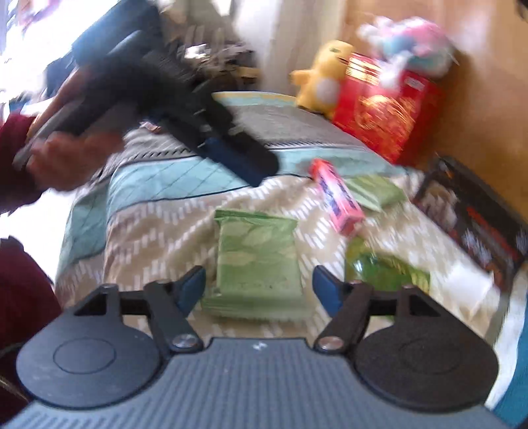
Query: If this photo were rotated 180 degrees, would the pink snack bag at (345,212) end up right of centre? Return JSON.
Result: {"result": "no"}
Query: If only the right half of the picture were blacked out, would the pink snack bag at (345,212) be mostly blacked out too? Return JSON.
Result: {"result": "yes"}
